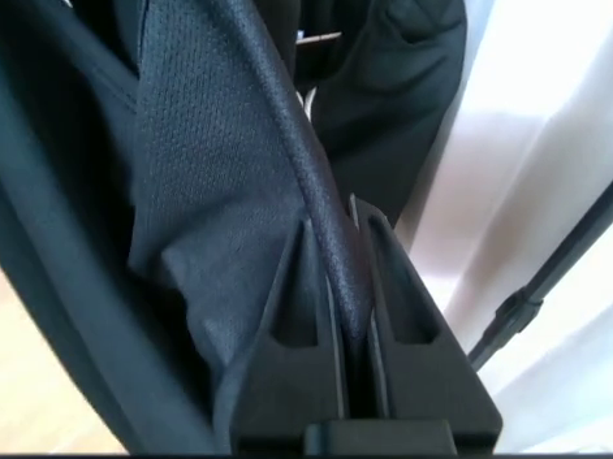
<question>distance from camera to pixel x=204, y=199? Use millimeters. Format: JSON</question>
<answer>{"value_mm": 140}</answer>
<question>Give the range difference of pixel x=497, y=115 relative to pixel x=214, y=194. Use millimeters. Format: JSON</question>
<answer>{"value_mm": 383}</answer>
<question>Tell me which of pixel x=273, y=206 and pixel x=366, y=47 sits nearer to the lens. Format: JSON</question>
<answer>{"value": "pixel x=273, y=206"}</answer>
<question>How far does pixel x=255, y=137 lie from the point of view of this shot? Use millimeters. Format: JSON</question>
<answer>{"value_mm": 127}</answer>
